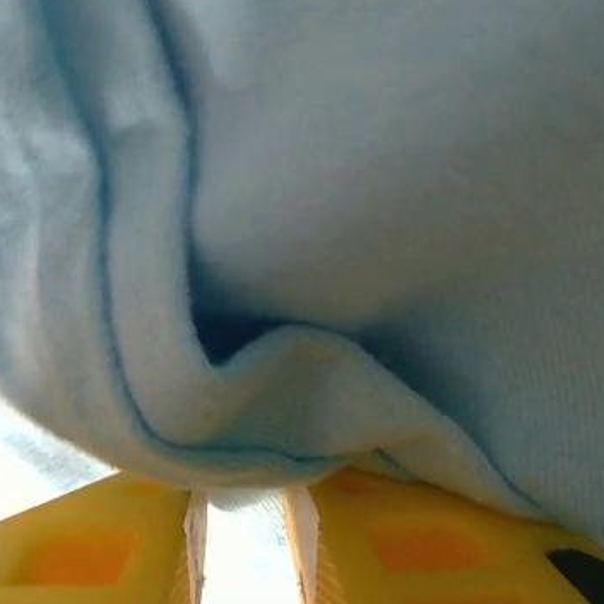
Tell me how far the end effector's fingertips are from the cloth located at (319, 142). 5.3 cm
